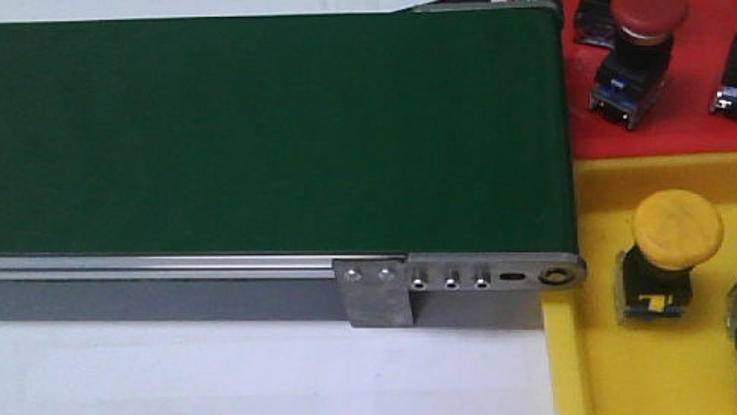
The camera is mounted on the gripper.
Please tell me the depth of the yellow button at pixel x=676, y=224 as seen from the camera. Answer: Around 0.324 metres.
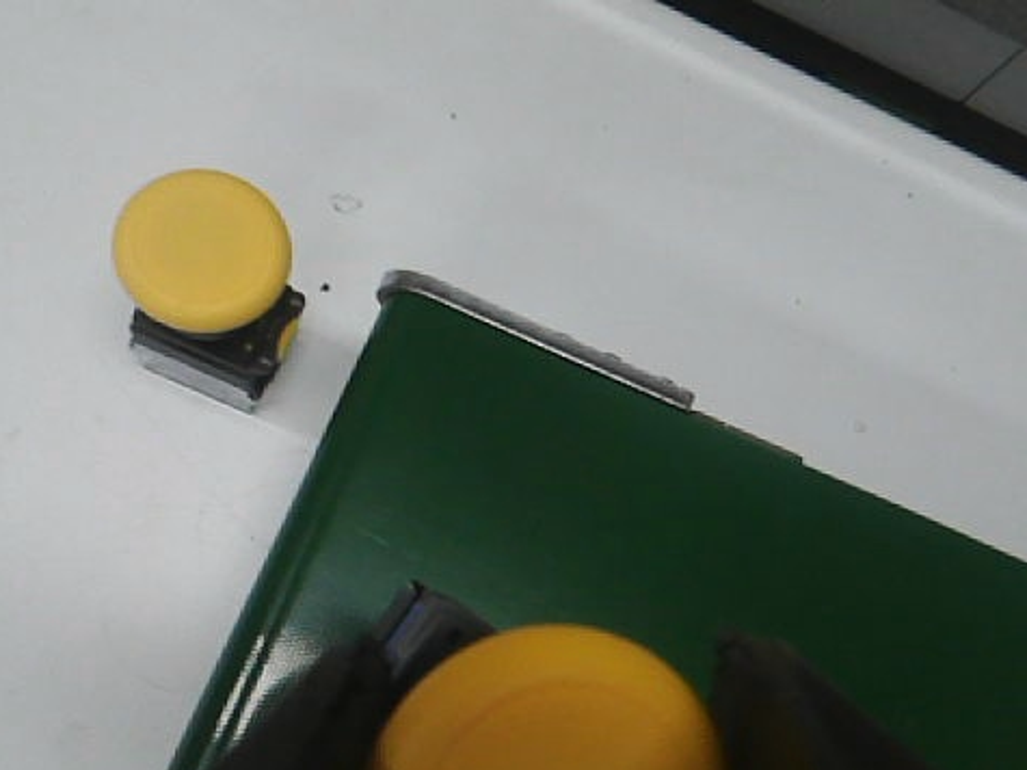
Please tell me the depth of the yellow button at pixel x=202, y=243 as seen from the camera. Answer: Around 0.238 metres.
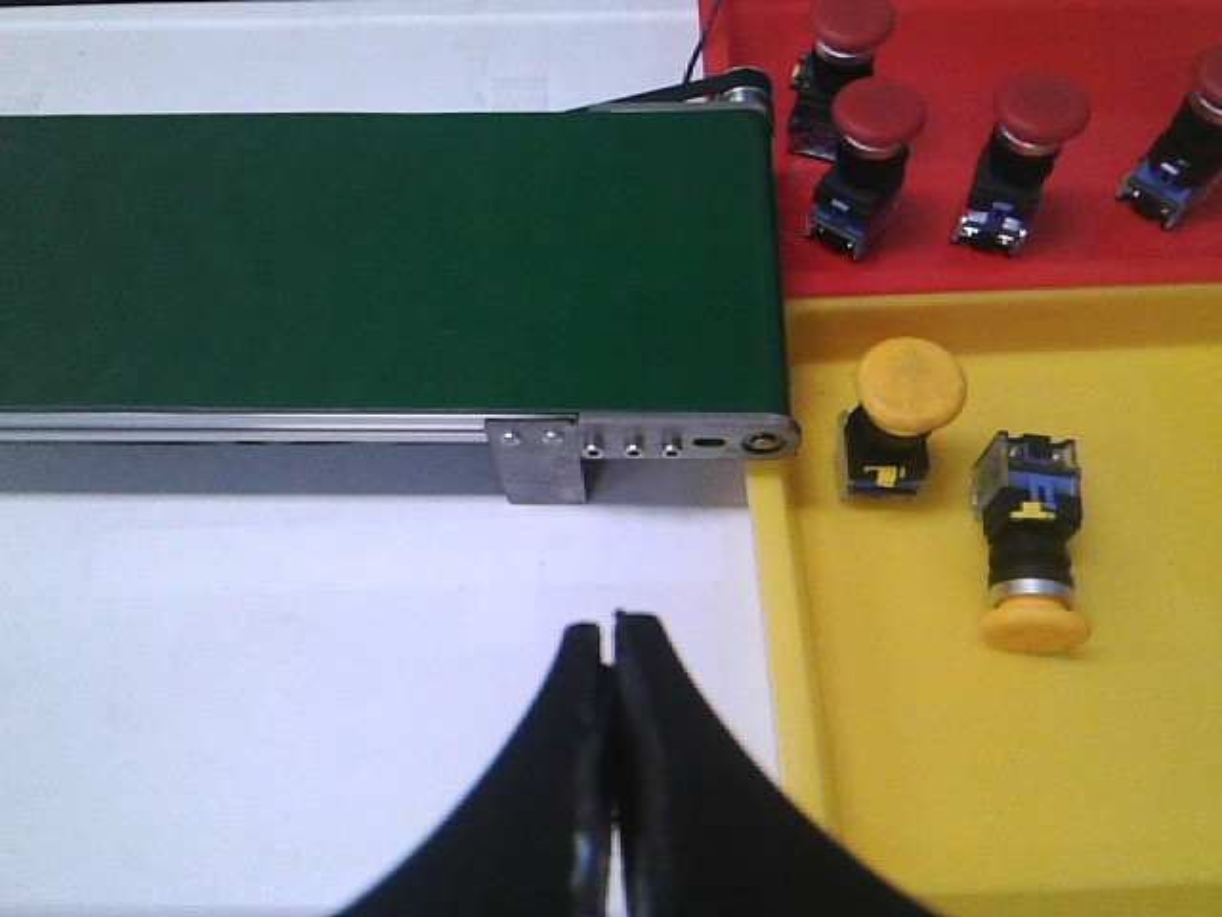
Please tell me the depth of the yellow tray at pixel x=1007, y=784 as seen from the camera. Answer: Around 0.338 metres.
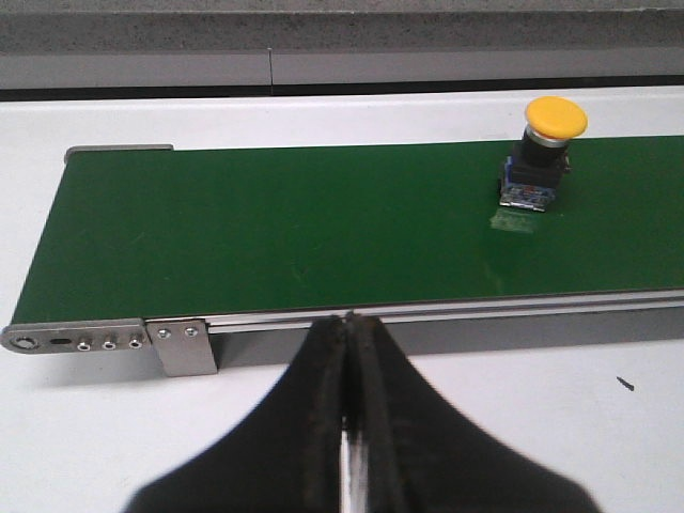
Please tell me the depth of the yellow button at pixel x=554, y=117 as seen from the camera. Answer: Around 0.337 metres.
